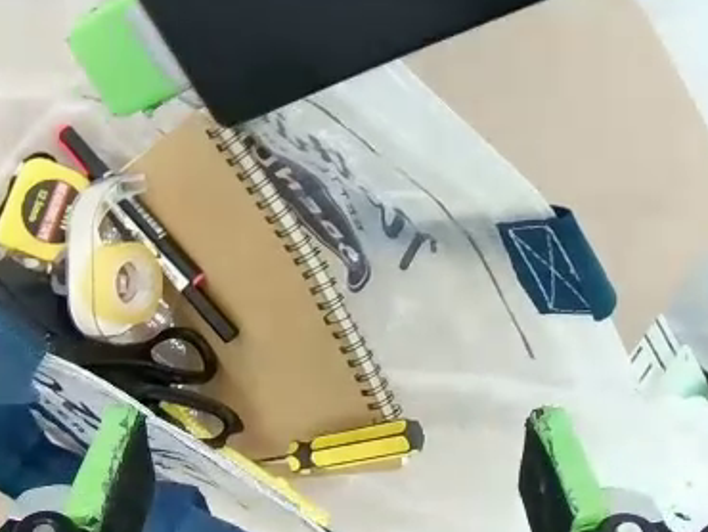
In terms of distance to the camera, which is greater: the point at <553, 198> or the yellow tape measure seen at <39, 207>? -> The point at <553, 198>
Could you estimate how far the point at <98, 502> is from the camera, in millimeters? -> 105 millimeters
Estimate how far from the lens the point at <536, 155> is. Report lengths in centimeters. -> 59.8 centimeters
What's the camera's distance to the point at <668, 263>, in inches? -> 26.6 inches
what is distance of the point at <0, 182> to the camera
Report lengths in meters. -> 0.391 meters
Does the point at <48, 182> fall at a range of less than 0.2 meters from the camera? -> No
